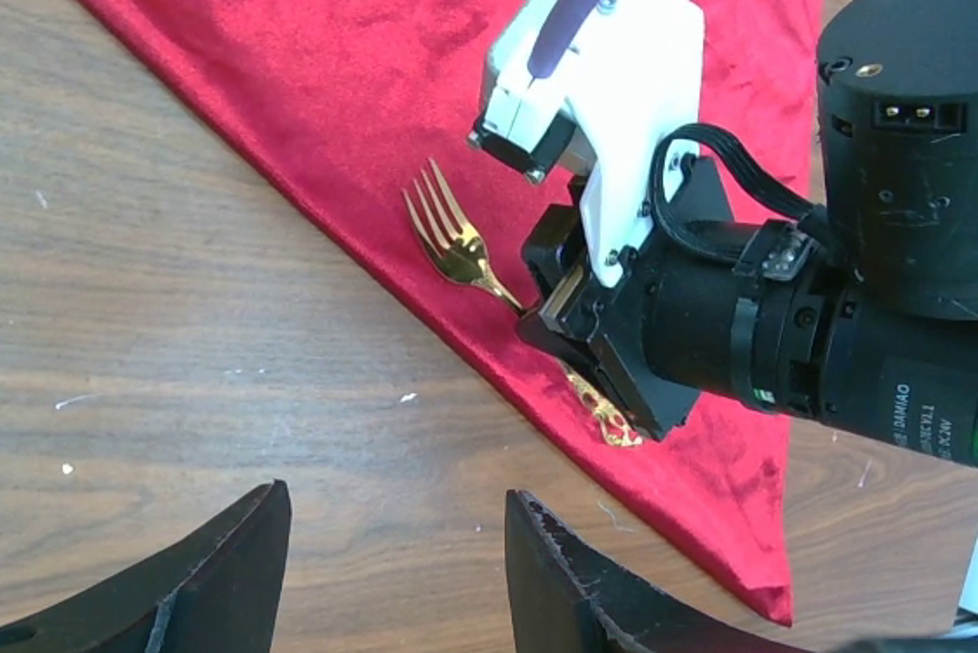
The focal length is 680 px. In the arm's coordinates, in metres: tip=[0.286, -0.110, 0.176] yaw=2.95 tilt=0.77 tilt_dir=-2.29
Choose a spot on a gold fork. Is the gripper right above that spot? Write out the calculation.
Gold fork: pixel (453, 244)
Spot straight below the gripper: (239, 376)
Offset right in the picture: about 0.097 m
Offset up in the picture: about 0.057 m
Picture right, in the arm's axes = (cos(yaw), sin(yaw)) = (cos(2.95), sin(2.95)) = (-0.982, 0.190)
Picture up, in the arm's axes = (-sin(yaw), cos(yaw)) = (-0.190, -0.982)
Move = offset right * picture right + offset up * picture up = 0.097 * (-0.982, 0.190) + 0.057 * (-0.190, -0.982) = (-0.106, -0.038) m
Target = tip + move = (0.286, -0.110) + (-0.106, -0.038) = (0.180, -0.148) m
Length of the move = sqrt((-0.106)^2 + (-0.038)^2) = 0.113 m
Lined up (within 0.02 m)? 0.113 >= 0.02, so no
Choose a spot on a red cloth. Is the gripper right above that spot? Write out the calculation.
Red cloth: pixel (334, 74)
Spot straight below the gripper: (239, 376)
Offset right in the picture: about 0.043 m
Offset up in the picture: about 0.126 m
Picture right, in the arm's axes = (cos(yaw), sin(yaw)) = (cos(2.95), sin(2.95)) = (-0.982, 0.190)
Picture up, in the arm's axes = (-sin(yaw), cos(yaw)) = (-0.190, -0.982)
Move = offset right * picture right + offset up * picture up = 0.043 * (-0.982, 0.190) + 0.126 * (-0.190, -0.982) = (-0.066, -0.116) m
Target = tip + move = (0.286, -0.110) + (-0.066, -0.116) = (0.220, -0.226) m
Length of the move = sqrt((-0.066)^2 + (-0.116)^2) = 0.133 m
Lined up (within 0.02 m)? 0.133 >= 0.02, so no
